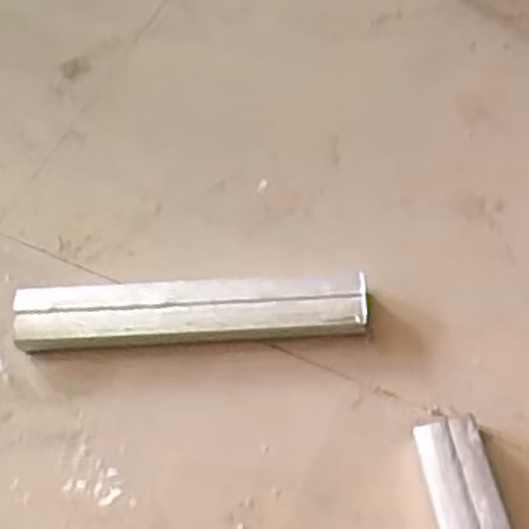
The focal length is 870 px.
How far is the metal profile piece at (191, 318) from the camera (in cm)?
52.3
